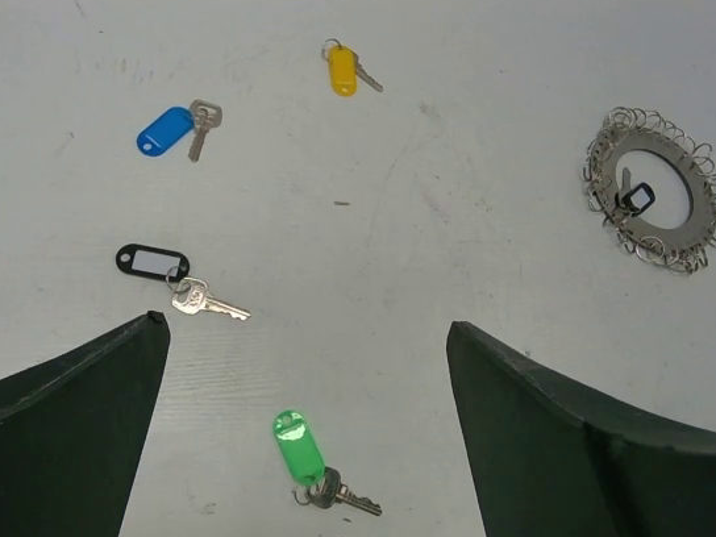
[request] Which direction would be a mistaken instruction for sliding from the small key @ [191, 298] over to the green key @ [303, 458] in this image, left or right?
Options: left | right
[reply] left
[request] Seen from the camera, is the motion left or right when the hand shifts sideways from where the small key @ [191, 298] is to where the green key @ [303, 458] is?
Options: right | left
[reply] right
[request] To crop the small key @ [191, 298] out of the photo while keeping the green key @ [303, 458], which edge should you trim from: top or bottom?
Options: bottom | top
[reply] top
